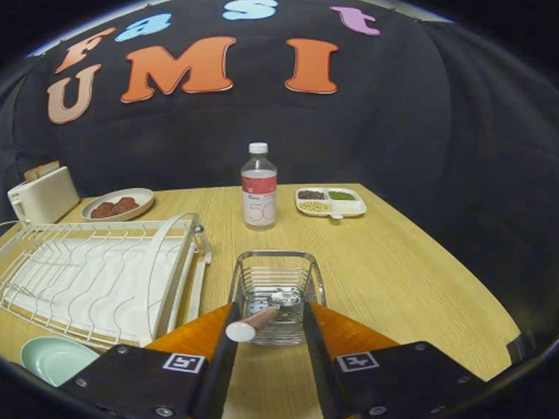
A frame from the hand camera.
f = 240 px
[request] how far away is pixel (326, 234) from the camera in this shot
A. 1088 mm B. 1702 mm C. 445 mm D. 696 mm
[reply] C
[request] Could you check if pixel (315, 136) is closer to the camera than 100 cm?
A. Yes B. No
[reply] A
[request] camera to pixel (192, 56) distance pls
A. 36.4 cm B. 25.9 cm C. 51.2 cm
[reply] C
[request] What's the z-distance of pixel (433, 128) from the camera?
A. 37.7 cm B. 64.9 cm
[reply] B
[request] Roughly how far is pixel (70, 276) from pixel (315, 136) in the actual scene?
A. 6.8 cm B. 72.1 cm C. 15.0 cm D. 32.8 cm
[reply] B
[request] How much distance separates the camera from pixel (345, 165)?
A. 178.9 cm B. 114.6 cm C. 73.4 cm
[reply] C
